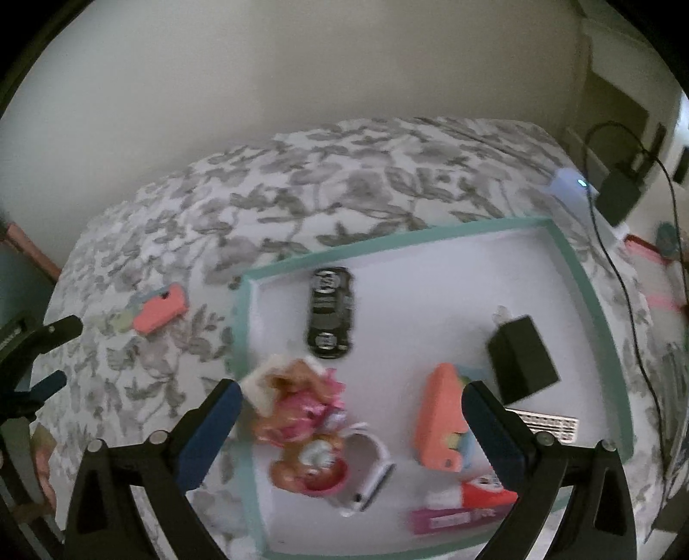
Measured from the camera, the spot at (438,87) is 32.6cm away.
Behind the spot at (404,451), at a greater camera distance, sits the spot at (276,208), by 13.0cm.
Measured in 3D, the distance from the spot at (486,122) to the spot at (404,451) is 47.9cm.
